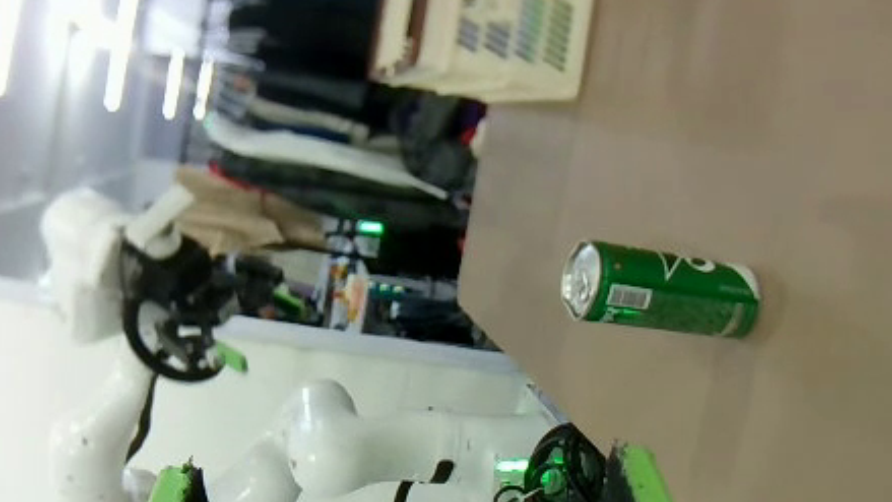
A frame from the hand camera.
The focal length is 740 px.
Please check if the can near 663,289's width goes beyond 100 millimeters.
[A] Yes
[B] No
B

